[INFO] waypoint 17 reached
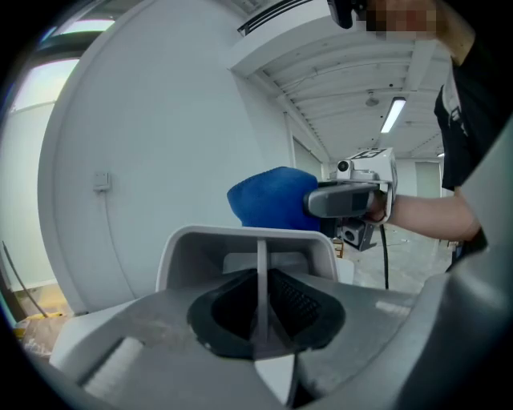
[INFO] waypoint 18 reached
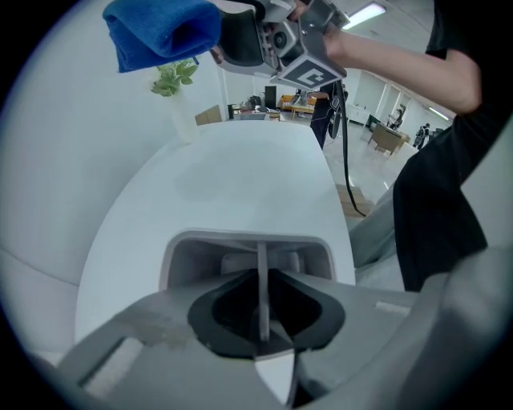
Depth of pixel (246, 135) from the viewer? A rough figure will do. ~381 millimeters
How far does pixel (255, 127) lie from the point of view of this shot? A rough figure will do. ~429 millimeters
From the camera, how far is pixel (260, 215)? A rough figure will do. ~189 millimeters
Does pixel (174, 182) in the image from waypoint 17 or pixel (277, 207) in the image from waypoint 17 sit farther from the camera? pixel (174, 182) in the image from waypoint 17
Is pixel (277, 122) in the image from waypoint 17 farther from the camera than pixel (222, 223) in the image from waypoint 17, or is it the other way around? pixel (277, 122) in the image from waypoint 17
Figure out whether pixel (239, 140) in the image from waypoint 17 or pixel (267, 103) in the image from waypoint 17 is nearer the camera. pixel (239, 140) in the image from waypoint 17
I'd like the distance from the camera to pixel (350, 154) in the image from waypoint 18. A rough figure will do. ~1946 millimeters
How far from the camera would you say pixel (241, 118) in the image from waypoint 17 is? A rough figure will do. ~904 millimeters
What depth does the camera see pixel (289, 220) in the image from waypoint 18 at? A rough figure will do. ~182 millimeters
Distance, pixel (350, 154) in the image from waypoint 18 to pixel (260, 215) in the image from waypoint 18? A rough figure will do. ~2708 millimeters
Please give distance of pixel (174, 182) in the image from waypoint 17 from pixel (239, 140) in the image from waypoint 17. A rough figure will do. ~615 millimeters
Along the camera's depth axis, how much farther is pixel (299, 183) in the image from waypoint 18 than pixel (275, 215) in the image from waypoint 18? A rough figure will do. ~39 millimeters
